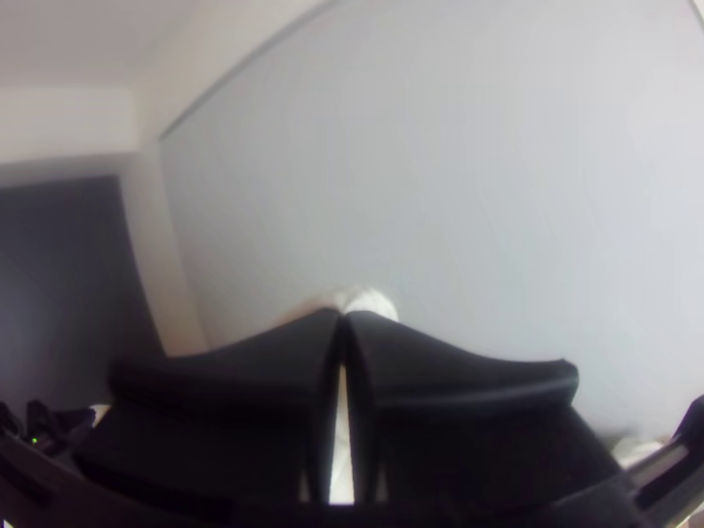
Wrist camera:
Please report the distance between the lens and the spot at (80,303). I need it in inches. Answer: It's about 52.1 in away.
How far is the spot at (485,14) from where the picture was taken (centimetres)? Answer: Its depth is about 52.1 cm.
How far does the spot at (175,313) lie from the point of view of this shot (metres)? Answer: 1.459 m from the camera.
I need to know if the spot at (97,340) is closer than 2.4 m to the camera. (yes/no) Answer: yes
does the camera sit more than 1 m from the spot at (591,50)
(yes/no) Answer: no
